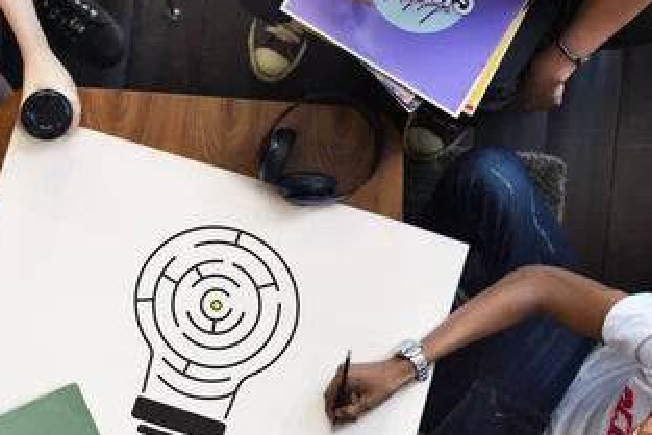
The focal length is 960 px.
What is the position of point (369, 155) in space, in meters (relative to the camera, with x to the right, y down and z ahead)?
(0.06, -0.09, 1.44)

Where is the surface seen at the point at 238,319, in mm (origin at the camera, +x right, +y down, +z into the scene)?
(-131, 152, 1422)

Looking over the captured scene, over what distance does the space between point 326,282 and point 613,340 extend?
44 cm

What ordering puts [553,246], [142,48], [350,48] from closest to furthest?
[350,48] → [553,246] → [142,48]

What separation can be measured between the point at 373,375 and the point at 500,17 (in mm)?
539

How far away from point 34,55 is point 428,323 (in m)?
0.75

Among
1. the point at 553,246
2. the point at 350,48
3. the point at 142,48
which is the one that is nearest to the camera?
the point at 350,48

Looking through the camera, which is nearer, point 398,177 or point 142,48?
point 398,177

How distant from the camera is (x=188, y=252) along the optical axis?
1.44 metres

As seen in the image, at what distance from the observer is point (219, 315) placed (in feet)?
4.65

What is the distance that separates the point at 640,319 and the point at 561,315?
0.13 m

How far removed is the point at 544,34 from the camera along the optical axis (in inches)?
61.4

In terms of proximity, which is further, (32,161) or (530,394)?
(530,394)

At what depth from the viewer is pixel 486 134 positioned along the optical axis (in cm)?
209

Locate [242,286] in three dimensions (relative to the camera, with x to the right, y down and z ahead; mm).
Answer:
(-125, 103, 1426)

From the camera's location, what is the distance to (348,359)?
139 centimetres

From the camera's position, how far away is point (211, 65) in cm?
210

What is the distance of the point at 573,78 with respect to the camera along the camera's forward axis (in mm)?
2116

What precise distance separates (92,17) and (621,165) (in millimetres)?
1159

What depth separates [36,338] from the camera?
1.41 metres

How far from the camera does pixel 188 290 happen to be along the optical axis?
4.68 ft

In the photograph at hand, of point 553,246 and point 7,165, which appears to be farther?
point 553,246

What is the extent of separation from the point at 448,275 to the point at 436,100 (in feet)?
0.88
